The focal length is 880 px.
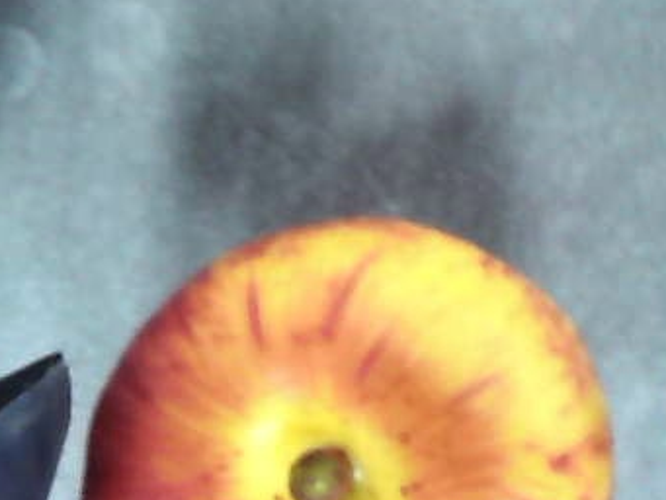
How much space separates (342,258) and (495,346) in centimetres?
2.3

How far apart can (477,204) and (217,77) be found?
57 mm

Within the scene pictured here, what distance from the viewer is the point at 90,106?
177 mm

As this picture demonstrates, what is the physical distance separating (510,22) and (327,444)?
96 mm

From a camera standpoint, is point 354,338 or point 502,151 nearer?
point 354,338

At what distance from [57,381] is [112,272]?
0.058 metres

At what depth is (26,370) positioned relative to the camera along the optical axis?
0.404 ft

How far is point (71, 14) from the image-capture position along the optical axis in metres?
0.176

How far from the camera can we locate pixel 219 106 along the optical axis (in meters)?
0.174

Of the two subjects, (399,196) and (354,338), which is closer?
(354,338)

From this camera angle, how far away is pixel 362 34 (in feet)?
0.562

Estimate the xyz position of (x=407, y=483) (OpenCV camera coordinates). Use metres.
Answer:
(0.009, 0.029, 0.109)

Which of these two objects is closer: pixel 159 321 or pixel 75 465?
pixel 159 321

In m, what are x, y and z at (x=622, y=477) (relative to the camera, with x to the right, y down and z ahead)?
(0.056, 0.044, 0.171)

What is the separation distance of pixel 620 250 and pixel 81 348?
0.108 m

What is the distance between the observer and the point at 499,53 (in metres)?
0.169

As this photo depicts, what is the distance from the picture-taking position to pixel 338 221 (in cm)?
12.5

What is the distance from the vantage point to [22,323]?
180 mm

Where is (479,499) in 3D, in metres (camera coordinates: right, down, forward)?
(0.018, 0.030, 0.107)

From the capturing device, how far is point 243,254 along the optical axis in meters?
0.123

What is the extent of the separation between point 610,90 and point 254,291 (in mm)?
90
